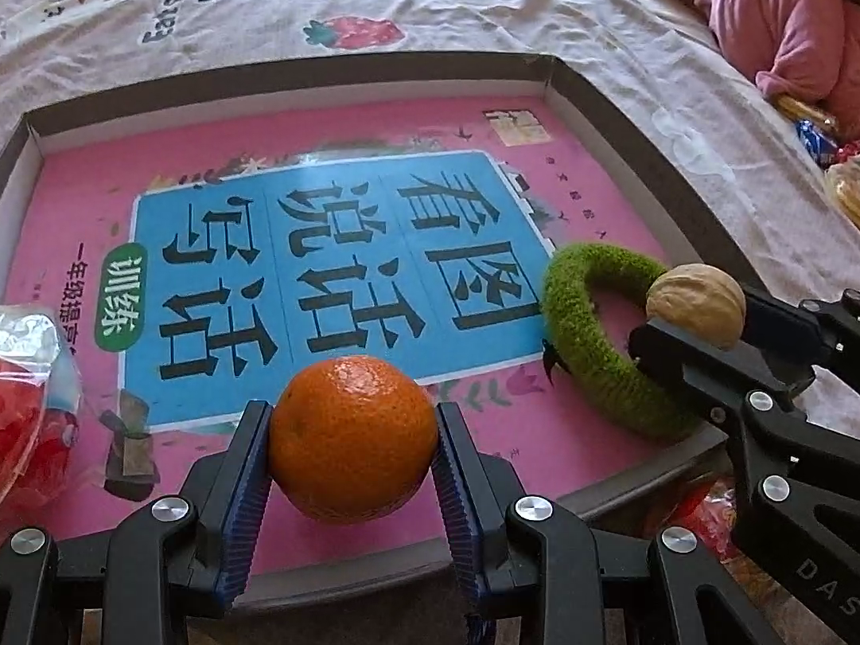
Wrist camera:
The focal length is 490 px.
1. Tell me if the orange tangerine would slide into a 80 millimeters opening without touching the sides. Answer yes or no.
yes
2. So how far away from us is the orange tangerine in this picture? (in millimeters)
Around 96 millimeters.
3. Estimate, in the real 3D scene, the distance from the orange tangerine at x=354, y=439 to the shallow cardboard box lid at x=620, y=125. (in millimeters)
I'd say 216 millimeters.
